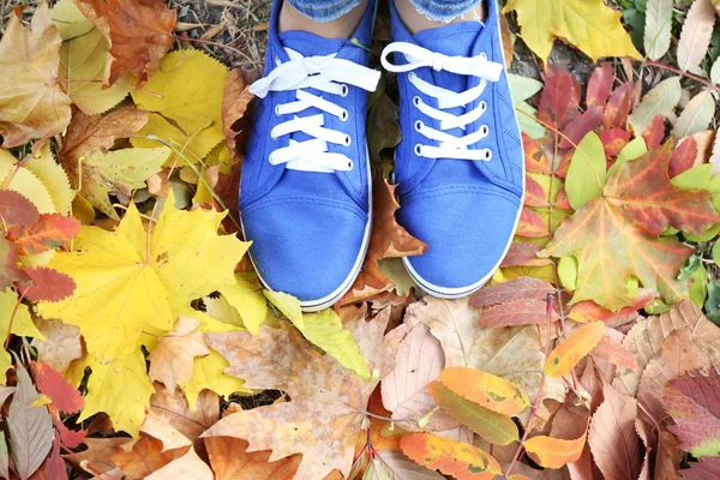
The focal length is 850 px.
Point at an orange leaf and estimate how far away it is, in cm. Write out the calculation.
Pixel: (486, 390)
Edge pixels: (441, 372), (528, 406)
Size in pixels = √((528 − 441)² + (406 − 372)²) = 93 px
Physical size ≈ 6.8 cm
Distance from the camera = focal length × physical size / size in pixels = 850 × 6.8 / 93 = 62.2 cm
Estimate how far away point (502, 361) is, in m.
0.65
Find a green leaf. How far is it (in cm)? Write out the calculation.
Pixel: (586, 172)
Edge pixels: (577, 209), (594, 132)
Size in pixels = √((594 − 577)² + (209 − 132)²) = 79 px
Physical size ≈ 6.3 cm
Distance from the camera = focal length × physical size / size in pixels = 850 × 6.3 / 79 = 67.8 cm
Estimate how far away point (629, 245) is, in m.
0.67
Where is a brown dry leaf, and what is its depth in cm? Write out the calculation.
Pixel: (487, 346)
Edge pixels: (412, 304), (564, 390)
Size in pixels = √((564 − 412)² + (390 − 304)²) = 175 px
Physical size ≈ 13.5 cm
Distance from the camera = focal length × physical size / size in pixels = 850 × 13.5 / 175 = 65.6 cm
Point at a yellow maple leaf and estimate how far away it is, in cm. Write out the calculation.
Pixel: (142, 275)
Edge pixels: (43, 316), (233, 237)
Size in pixels = √((233 − 43)² + (316 − 237)²) = 206 px
Physical size ≈ 14.6 cm
Distance from the camera = focal length × physical size / size in pixels = 850 × 14.6 / 206 = 60.2 cm
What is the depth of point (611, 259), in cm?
66.3
